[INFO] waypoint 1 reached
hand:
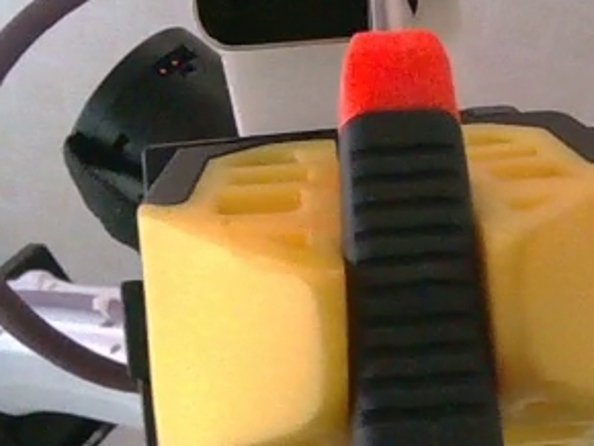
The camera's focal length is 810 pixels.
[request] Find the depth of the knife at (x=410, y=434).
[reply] about 69 mm
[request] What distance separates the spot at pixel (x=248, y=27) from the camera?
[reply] about 171 mm
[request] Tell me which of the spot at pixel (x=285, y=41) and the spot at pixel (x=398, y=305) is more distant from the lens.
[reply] the spot at pixel (x=285, y=41)
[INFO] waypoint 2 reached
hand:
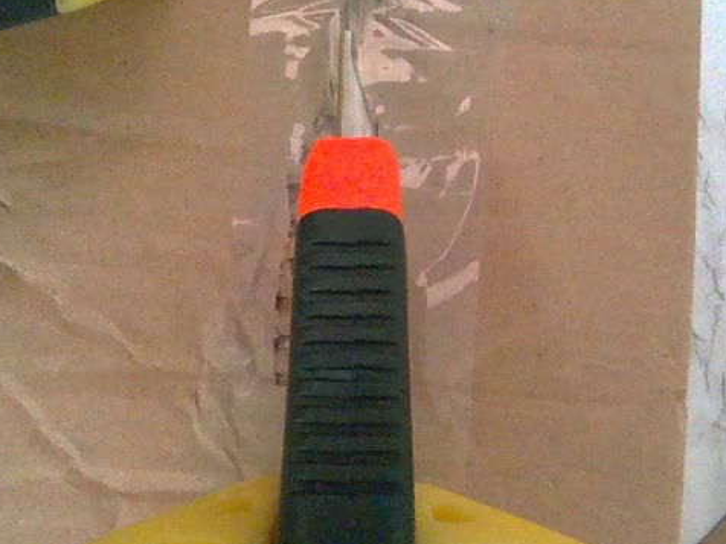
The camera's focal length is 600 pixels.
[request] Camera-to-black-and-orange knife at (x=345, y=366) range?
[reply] about 67 mm
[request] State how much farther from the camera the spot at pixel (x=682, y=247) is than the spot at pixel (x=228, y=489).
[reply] about 26 mm
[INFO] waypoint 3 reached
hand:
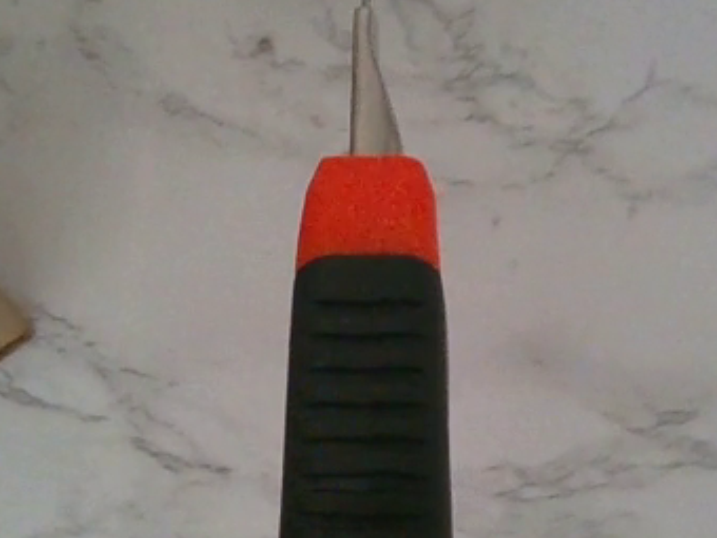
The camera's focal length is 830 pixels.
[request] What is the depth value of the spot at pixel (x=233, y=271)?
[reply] about 254 mm
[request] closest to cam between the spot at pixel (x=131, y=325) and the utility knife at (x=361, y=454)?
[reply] the utility knife at (x=361, y=454)
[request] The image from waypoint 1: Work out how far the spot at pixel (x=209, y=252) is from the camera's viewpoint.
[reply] about 86 mm
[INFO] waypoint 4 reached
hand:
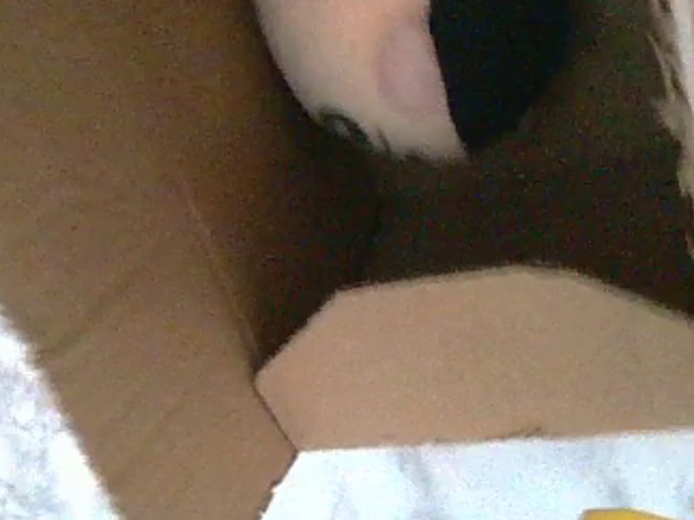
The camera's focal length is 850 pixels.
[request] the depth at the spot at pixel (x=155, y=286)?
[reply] about 224 mm
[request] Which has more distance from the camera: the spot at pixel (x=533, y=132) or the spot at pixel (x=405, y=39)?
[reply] the spot at pixel (x=533, y=132)
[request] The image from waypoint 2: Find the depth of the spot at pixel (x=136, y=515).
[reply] about 90 mm
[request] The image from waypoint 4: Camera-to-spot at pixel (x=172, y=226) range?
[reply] about 233 mm
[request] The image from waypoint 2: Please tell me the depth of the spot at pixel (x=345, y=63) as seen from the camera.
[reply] about 98 mm
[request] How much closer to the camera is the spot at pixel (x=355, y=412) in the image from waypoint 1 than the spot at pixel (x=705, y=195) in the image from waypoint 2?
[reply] 228 mm
